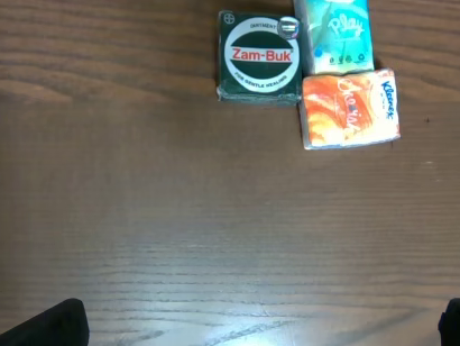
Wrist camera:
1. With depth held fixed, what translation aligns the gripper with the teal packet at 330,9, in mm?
right: 50 millimeters; up: 75 millimeters
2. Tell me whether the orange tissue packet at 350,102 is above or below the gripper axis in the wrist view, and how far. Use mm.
up: 12 millimeters
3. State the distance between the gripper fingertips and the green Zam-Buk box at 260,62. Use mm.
approximately 218 millimeters
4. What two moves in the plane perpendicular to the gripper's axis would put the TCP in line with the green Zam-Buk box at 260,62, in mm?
left: 1 millimeter; up: 40 millimeters
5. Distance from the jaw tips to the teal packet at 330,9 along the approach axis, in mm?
approximately 228 millimeters
